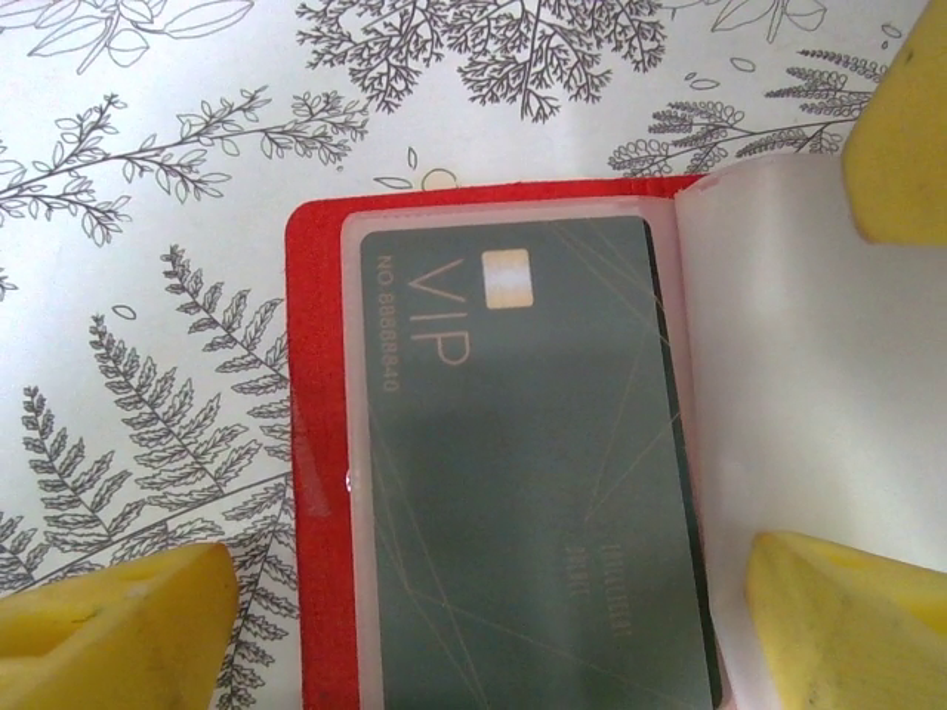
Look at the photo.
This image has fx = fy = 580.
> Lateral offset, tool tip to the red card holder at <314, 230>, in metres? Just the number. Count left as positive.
+0.035
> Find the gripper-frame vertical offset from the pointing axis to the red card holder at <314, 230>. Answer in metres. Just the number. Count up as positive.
+0.044
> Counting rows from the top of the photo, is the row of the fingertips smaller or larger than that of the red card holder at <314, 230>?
larger
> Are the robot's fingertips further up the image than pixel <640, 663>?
yes
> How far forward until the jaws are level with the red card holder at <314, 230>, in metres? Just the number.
0.046
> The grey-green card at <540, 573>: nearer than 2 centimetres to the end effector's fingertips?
yes
